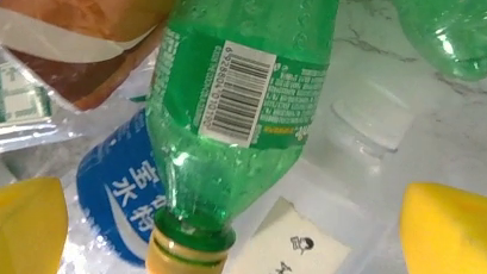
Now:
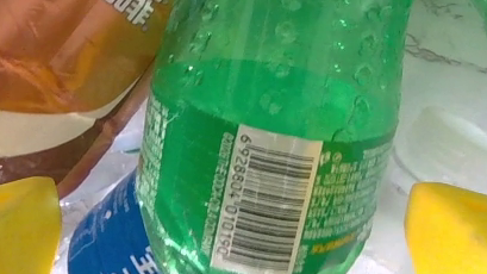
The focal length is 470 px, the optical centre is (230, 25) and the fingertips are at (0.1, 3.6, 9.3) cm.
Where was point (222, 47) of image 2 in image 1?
out of view
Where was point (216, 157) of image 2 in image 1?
[208, 61]
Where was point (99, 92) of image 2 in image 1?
[130, 29]
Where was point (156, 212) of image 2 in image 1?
[164, 103]
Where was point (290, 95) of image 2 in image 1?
[259, 25]
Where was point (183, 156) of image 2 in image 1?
[187, 62]
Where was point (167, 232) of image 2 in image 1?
[170, 115]
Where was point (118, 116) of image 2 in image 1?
[138, 51]
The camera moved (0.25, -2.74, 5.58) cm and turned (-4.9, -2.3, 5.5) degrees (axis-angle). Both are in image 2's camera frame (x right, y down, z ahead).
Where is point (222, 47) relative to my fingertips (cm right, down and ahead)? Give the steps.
Match in image 1: out of view, so can't triangulate
Depth by eye ≈ 9.6 cm
Right of the camera = (x − centre x) × depth ÷ focal length = (222 − 230) × 9.6 ÷ 470 = -0.2 cm
Down from the camera = (y − centre y) × depth ÷ focal length = (47 − 25) × 9.6 ÷ 470 = 0.4 cm
From the fingertips = (right, down, depth) − fingertips = (-0.2, 0.4, 9.6) − (0.1, 3.6, 9.3) = (-0.3, -3.2, 0.3) cm
Is that point where the fingertips would close? no
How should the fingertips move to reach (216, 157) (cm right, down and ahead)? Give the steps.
Match in image 1: (208, 61)
Lens distortion: small
Without the rotation = (208, 61) rotated by (4.9, 2.3, -5.5) degrees = (229, 22)
Disparity in y = 22 − 157 = -135 px
Pixels from centre = 22 − 25 = -3 px
Depth = (focal length × move down − pixels from centre × move ahead) ÷ disparity = (470 × (-2.74) − (-3) × 5.58) ÷ (-135) = (-1287.8 − (-16.74)) ÷ (-135) = -1271.06 ÷ (-135) = 9.4 cm
Right of the camera = (x − centre x) × depth ÷ focal length = (216 − 230) × 9.4 ÷ 470 = -0.3 cm
Down from the camera = (y − centre y) × depth ÷ focal length = (157 − 25) × 9.4 ÷ 470 = 2.6 cm
From the fingertips = (right, down, depth) − fingertips = (-0.3, 2.6, 9.4) − (0.1, 3.6, 9.3) = (-0.4, -1.0, 0.1) cm
Is that point where the fingertips would close? yes
